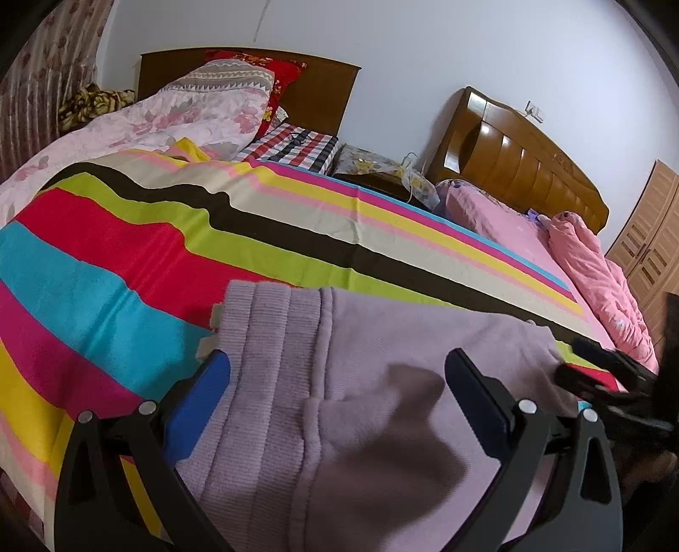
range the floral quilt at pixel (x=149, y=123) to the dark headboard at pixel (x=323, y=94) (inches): 37.1
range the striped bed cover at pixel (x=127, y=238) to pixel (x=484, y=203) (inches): 53.1
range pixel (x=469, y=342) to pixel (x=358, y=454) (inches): 3.8
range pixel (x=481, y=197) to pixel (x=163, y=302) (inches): 54.7
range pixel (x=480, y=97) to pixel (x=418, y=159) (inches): 23.5
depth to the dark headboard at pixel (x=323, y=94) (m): 1.215
